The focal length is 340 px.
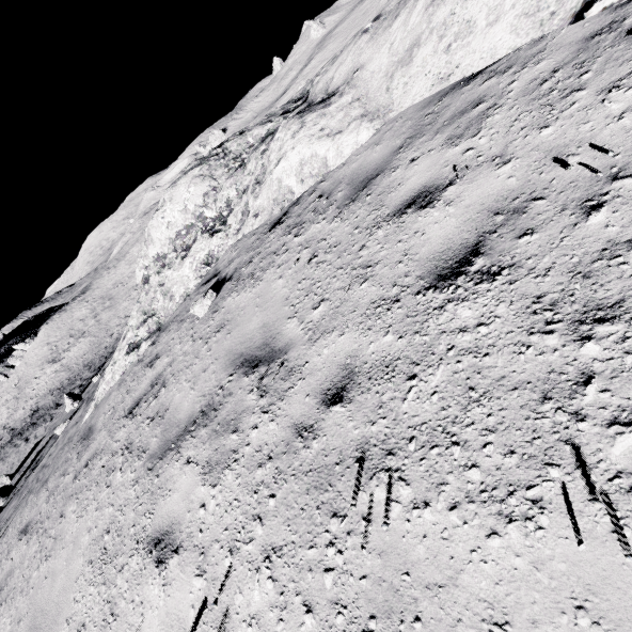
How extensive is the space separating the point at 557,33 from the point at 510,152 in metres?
1.57

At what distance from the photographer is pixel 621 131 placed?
7.25 ft

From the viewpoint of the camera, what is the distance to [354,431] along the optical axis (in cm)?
246

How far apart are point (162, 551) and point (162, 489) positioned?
2.27 feet

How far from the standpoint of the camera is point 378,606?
5.87ft

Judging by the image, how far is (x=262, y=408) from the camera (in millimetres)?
3353

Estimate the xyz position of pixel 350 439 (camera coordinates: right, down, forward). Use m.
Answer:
(0.25, 0.88, 2.45)

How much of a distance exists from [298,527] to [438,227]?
2.59 metres

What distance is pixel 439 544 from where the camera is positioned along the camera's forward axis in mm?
1742

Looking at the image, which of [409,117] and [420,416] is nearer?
[420,416]

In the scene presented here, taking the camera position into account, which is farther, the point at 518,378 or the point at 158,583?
the point at 158,583

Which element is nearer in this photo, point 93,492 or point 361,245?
point 361,245

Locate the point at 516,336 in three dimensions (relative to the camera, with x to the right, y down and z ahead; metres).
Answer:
(1.19, 0.12, 2.01)

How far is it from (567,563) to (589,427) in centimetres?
58

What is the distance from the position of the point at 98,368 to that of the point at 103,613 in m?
38.8

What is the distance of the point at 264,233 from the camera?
6.31m

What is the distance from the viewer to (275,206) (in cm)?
659

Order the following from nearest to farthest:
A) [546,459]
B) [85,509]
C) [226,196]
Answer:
[546,459]
[85,509]
[226,196]

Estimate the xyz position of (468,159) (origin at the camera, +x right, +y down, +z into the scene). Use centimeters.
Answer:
(142, -146, 315)

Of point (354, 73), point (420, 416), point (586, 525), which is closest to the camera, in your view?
point (586, 525)

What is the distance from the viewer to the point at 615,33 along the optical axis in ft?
8.80

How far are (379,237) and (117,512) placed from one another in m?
4.54

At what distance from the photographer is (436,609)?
5.31 feet
